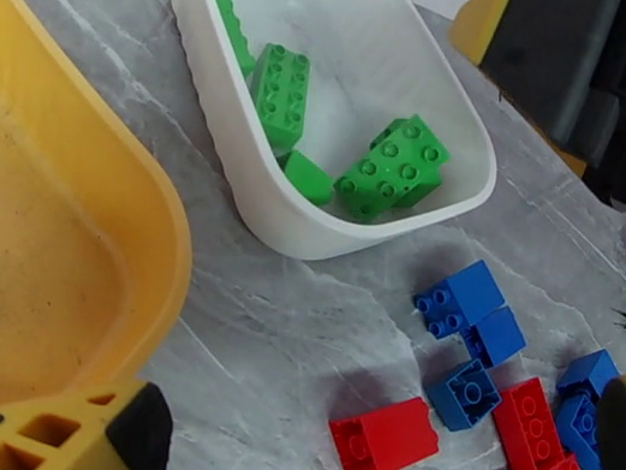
> pointing at the legos seen at column 382, row 433: required horizontal and vertical move
Tell me briefly.
Jog 4 mm left and 122 mm down.
